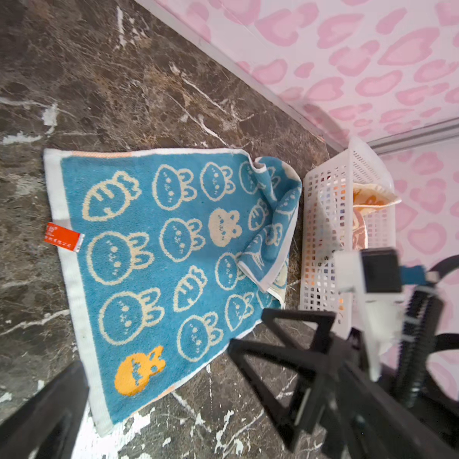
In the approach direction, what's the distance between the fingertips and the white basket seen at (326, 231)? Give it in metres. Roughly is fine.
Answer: It's 0.34 metres.
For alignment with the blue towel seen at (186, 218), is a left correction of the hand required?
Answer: yes
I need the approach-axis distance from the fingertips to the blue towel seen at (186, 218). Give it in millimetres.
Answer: Something like 236 millimetres.
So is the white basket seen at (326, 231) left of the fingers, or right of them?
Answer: Hmm, right.
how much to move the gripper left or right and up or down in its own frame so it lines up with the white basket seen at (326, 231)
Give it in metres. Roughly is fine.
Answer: Move the gripper 0.21 metres to the right and 0.12 metres down.
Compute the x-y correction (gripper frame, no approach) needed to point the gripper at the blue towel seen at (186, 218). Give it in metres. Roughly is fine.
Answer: The alignment correction needed for the blue towel seen at (186, 218) in the gripper's frame is 0.02 metres to the left and 0.05 metres down.
